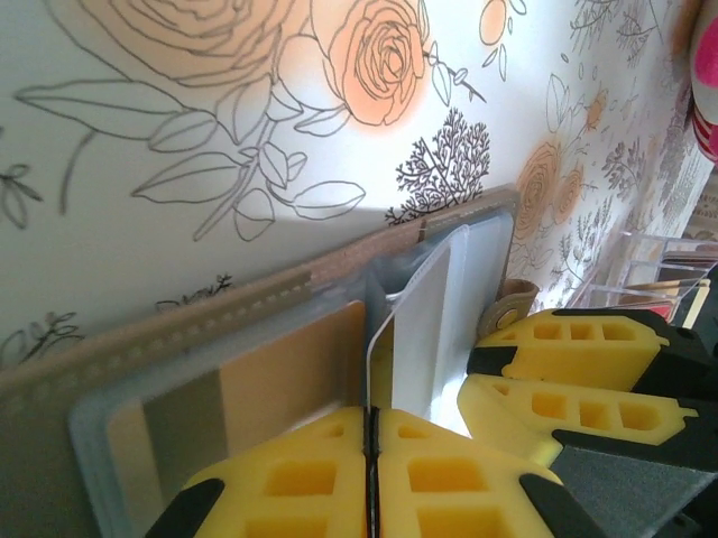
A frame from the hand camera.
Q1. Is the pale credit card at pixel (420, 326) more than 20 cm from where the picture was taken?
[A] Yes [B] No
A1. [B]

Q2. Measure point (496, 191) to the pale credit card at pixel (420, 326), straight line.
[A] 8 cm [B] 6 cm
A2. [B]

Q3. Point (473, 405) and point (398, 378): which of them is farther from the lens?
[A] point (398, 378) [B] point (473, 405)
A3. [B]

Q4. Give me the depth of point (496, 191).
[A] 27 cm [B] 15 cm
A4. [B]

